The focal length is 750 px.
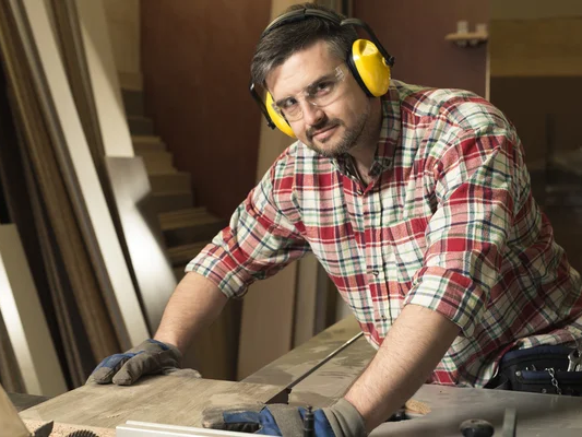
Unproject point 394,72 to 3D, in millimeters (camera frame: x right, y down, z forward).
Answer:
(566, -795, 4085)

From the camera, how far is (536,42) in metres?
3.08

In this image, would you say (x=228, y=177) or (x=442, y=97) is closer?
(x=442, y=97)

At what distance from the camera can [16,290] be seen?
277cm

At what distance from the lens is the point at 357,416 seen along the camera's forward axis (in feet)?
4.20

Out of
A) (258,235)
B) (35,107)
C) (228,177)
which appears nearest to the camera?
(258,235)

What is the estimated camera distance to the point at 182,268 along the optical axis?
3.99 m

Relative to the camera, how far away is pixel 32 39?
294cm

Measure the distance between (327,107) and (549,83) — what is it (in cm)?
169

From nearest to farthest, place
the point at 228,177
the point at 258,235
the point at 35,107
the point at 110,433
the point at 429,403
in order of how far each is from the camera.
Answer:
the point at 110,433 → the point at 429,403 → the point at 258,235 → the point at 35,107 → the point at 228,177

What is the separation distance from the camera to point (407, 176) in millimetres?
1792

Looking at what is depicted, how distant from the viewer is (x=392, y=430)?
1.43m

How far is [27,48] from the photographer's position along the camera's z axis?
2.91 m

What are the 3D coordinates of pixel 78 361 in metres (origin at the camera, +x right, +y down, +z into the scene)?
(-0.88, 0.59, 3.09)

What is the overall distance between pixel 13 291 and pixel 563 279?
1919mm

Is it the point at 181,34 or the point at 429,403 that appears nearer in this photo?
the point at 429,403

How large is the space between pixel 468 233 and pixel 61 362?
2.29 metres

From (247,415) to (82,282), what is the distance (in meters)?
1.93

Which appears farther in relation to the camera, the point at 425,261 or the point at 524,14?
the point at 524,14

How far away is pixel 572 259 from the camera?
318cm

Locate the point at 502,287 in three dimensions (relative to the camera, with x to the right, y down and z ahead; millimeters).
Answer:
(503, 165, 1781)

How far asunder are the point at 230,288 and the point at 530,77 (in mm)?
1736

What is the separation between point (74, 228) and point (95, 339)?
1.50 ft
